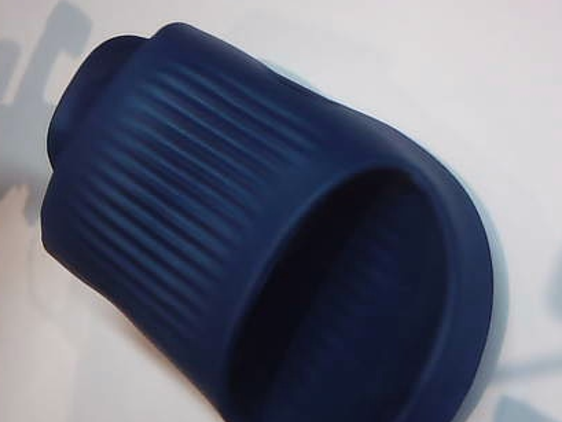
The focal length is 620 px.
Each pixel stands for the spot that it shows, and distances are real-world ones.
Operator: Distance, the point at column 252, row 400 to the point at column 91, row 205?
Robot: Roughly 0.082 m.
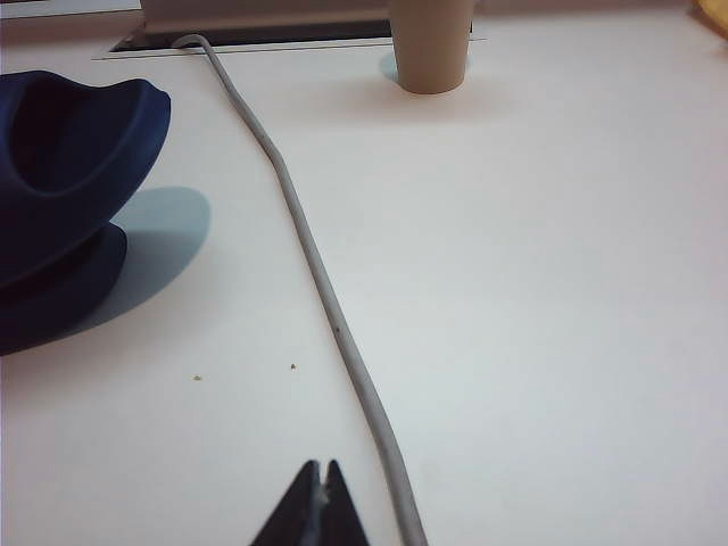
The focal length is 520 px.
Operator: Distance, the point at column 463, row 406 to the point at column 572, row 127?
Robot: Roughly 0.232 m.
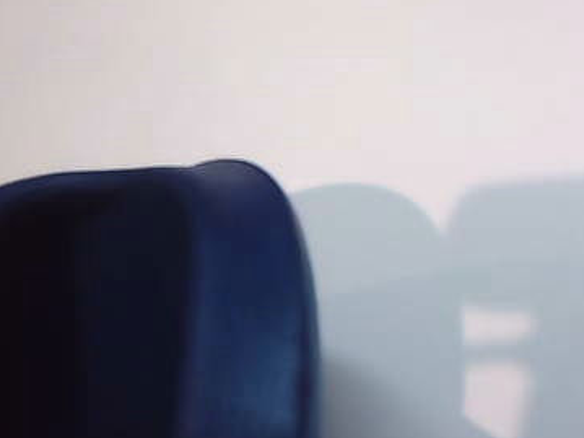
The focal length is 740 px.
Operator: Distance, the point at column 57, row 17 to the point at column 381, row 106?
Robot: Roughly 0.142 m.
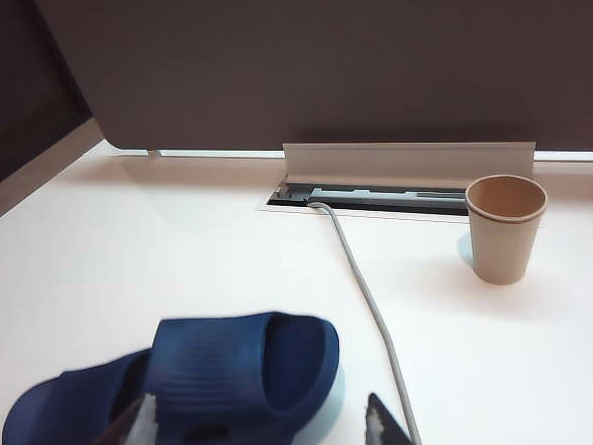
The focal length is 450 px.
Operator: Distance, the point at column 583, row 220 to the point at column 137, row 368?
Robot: Roughly 0.523 m.
